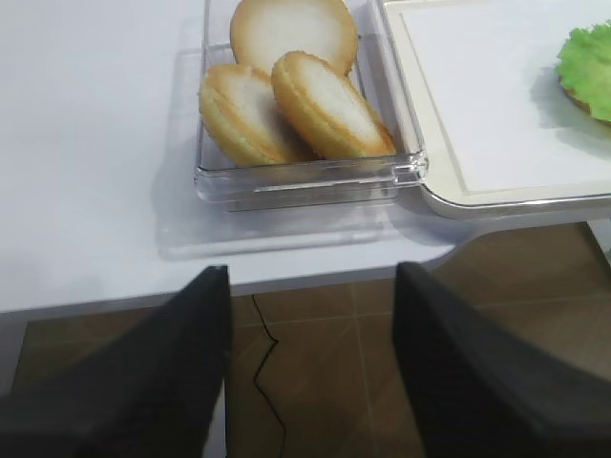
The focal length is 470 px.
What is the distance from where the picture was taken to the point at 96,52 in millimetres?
426

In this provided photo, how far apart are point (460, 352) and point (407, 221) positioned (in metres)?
0.237

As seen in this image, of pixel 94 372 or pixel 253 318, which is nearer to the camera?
pixel 94 372

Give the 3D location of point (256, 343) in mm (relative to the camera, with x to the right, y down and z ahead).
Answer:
(-114, 310, 1063)

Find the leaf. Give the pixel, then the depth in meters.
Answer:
(587, 57), 0.364 meters

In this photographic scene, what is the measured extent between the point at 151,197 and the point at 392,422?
2.705ft

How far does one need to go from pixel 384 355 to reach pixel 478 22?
30.71 inches

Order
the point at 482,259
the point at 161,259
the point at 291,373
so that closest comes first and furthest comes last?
the point at 161,259 → the point at 291,373 → the point at 482,259

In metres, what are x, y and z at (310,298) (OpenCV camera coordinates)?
(0.010, 0.218, 1.122)

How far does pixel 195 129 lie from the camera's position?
36.4cm

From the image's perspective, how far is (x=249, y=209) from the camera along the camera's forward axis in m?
0.311

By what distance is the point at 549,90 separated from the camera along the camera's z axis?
0.384 metres

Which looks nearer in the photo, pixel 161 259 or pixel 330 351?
pixel 161 259

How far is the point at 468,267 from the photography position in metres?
1.165

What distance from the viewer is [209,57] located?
1.296 ft

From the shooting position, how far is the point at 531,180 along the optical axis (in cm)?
32.6

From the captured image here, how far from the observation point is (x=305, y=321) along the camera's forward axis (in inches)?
42.96
